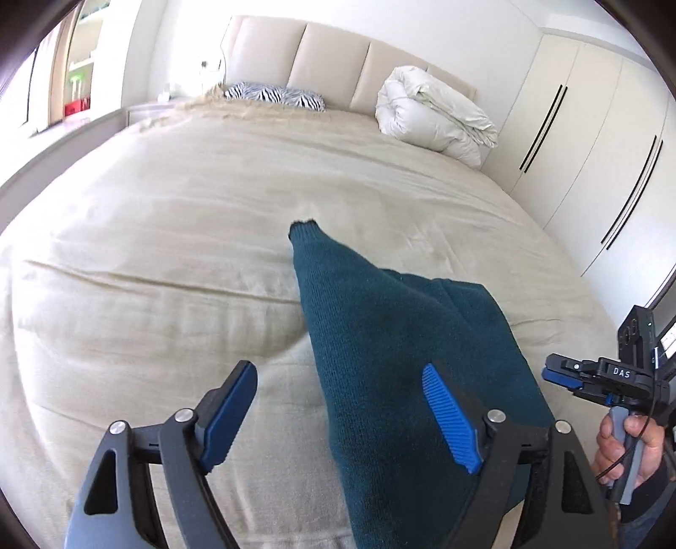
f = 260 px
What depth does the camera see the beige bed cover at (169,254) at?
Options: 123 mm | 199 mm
199 mm
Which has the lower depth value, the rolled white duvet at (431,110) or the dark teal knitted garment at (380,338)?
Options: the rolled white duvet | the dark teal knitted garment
the dark teal knitted garment
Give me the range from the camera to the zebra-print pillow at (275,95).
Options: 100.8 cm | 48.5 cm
100.8 cm
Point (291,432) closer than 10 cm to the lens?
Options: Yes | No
No
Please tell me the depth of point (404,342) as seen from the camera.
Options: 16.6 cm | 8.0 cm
16.6 cm
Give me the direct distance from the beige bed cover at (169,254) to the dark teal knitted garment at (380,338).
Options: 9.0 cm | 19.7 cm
19.7 cm
